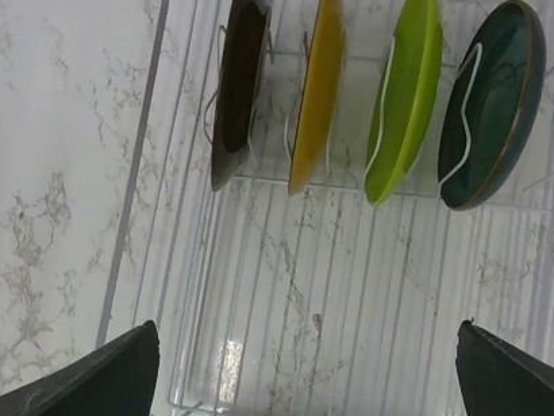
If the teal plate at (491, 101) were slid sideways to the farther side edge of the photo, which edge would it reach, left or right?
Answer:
left
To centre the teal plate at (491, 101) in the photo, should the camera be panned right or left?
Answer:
right
